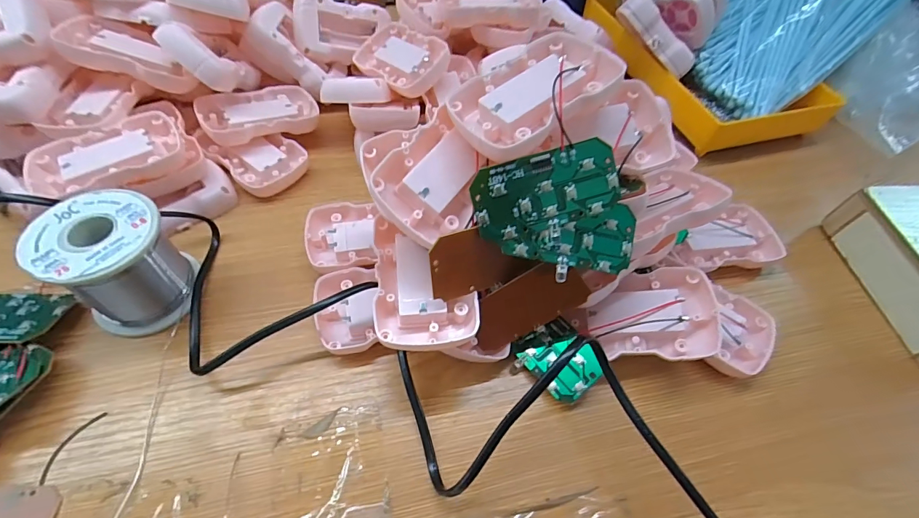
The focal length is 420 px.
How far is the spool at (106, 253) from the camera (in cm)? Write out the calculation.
Edge pixels: (42, 212), (184, 315)
True size ≈ 10.3 cm
Size in the image = √((184 − 42)² + (315 − 212)²) = 175 px
Depth = focal length × true size ÷ size in the image = 420 × 10.3 ÷ 175 = 24.7 cm
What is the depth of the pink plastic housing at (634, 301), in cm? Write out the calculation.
Edge pixels: (569, 318), (719, 309)
True size ≈ 9.4 cm
Size in the image = √((719 − 569)² + (318 − 309)²) = 150 px
Depth = focal length × true size ÷ size in the image = 420 × 9.4 ÷ 150 = 26.3 cm
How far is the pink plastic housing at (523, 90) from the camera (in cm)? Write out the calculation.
Edge pixels: (465, 139), (610, 50)
True size ≈ 8.9 cm
Size in the image = √((610 − 465)² + (139 − 50)²) = 170 px
Depth = focal length × true size ÷ size in the image = 420 × 8.9 ÷ 170 = 22.0 cm
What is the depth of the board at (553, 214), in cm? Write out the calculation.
Edge pixels: (474, 217), (635, 217)
True size ≈ 8.2 cm
Size in the image = 635 − 474 = 161 px
Depth = focal length × true size ÷ size in the image = 420 × 8.2 ÷ 161 = 21.4 cm
